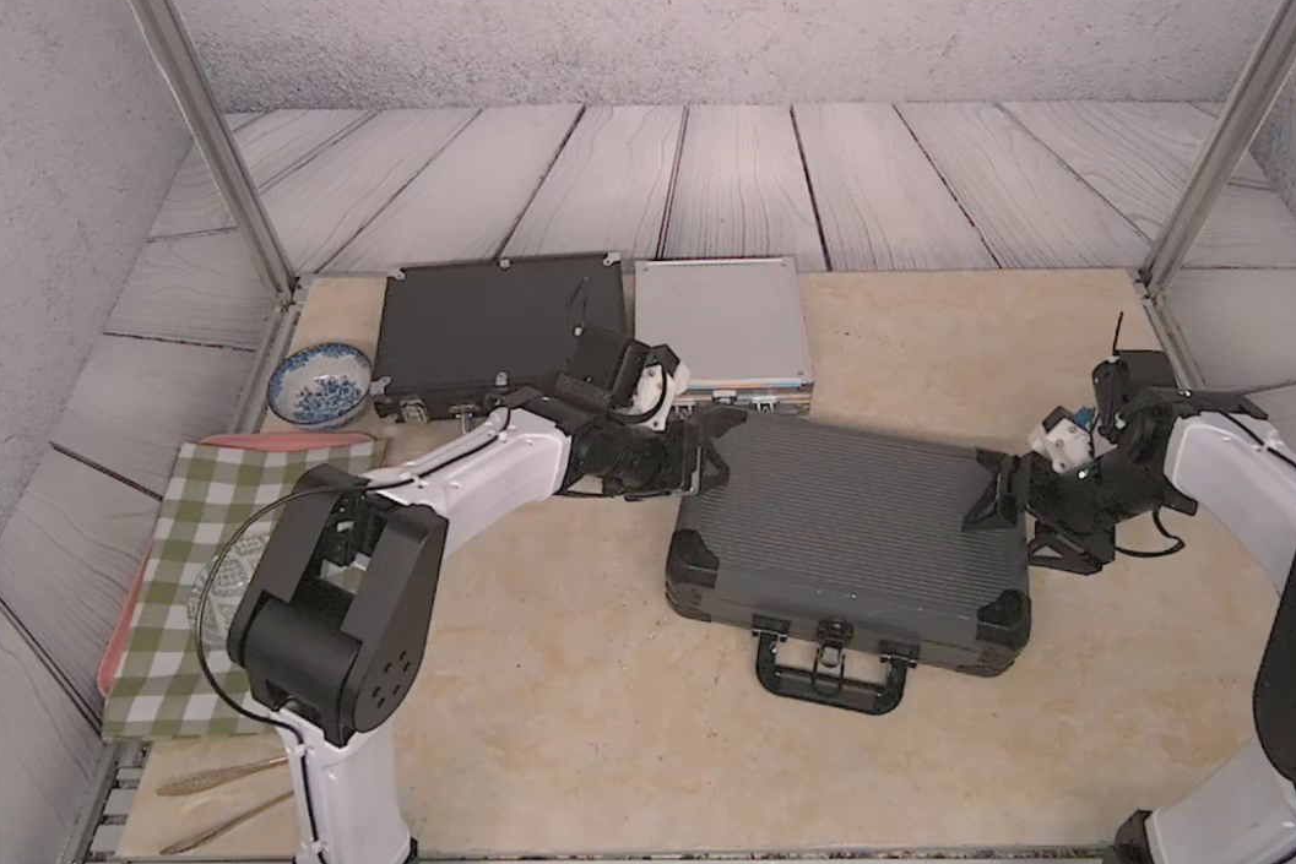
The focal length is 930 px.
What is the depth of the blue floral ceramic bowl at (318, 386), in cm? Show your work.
Endpoints: (267, 386), (370, 386)
Actual size ≈ 11.4 cm
Size in the image = 370 − 267 = 103 px
Distance = focal length × actual size / size in the image = 930 × 11.4 / 103 = 102.9 cm
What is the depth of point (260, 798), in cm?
81.5
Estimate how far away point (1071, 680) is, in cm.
88.5
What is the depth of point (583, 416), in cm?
72.5
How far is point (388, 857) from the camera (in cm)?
63.5
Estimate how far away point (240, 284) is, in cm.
118.7
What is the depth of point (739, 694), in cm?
87.5
